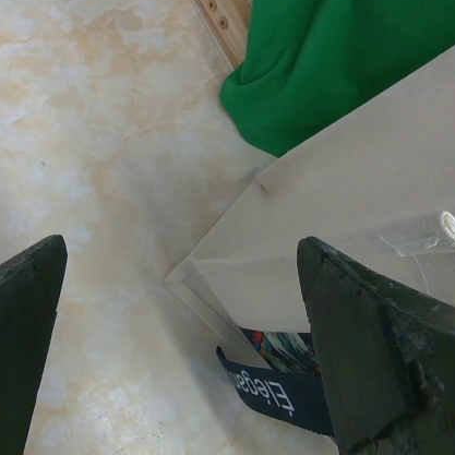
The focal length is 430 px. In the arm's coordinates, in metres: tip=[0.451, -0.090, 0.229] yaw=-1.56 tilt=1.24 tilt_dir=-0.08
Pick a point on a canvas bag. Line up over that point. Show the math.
Canvas bag: pixel (415, 176)
Going straight down, the gripper lands at: (123, 307)
Offset right in the image ~ 0.132 m
Offset up in the image ~ 0.052 m
Image right, in the arm's axes = (cos(yaw), sin(yaw)) = (cos(-1.56), sin(-1.56)) = (0.011, -1.000)
Image up, in the arm's axes = (-sin(yaw), cos(yaw)) = (1.000, 0.011)
Move = offset right * image right + offset up * image up = 0.132 * (0.011, -1.000) + 0.052 * (1.000, 0.011) = (0.053, -0.131) m
New position = tip + move = (0.451, -0.090) + (0.053, -0.131) = (0.504, -0.221) m
Distance to move = sqrt(0.053**2 + (-0.131)**2) = 0.141 m
Lined up before moving (within 0.02 m)? 0.141 >= 0.02, so no
